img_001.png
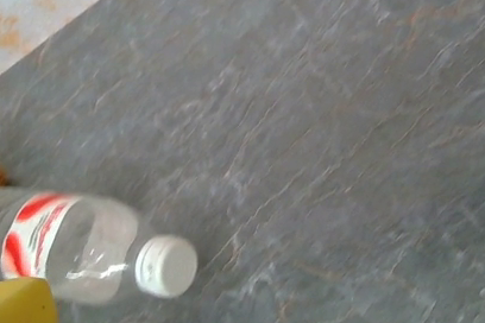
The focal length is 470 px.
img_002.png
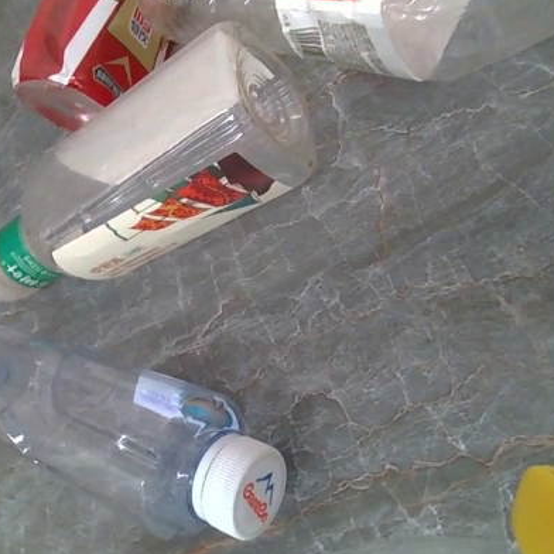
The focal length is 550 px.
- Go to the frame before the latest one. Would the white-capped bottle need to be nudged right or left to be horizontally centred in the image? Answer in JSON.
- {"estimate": "right"}
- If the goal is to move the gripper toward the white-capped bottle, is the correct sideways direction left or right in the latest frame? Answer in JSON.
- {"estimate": "left"}
